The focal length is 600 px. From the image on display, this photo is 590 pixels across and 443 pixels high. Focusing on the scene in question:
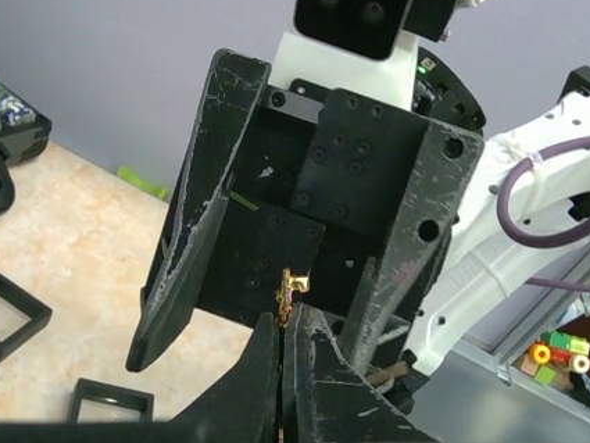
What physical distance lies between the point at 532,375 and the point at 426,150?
79.2 cm

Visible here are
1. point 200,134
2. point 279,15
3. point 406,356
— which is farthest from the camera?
point 279,15

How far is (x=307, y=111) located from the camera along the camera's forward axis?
23.5cm

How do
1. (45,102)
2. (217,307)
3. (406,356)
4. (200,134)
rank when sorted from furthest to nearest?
(45,102)
(406,356)
(217,307)
(200,134)

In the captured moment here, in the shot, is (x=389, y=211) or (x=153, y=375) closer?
(x=389, y=211)

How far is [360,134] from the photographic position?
0.745ft

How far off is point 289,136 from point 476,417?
2.123 ft

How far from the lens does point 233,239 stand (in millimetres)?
237

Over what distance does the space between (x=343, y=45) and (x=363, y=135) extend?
0.126 feet

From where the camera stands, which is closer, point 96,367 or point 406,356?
point 406,356

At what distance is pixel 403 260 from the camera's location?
0.659 feet

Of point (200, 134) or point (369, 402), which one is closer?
point (369, 402)

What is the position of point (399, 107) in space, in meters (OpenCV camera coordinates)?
(0.041, -0.045, 0.241)

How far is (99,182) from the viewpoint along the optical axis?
78.3 centimetres

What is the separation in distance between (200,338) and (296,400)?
1.902 feet

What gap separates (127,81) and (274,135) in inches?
25.12

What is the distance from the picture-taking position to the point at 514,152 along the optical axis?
0.41 m

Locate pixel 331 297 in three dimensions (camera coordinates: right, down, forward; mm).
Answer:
(14, 31, 240)

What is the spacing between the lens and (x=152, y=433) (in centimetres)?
3.3

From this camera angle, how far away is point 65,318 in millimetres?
585

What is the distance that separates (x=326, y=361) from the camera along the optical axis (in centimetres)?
10.6

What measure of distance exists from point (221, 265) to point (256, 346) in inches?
4.91

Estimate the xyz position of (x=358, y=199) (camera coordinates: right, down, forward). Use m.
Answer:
(0.024, -0.008, 0.229)
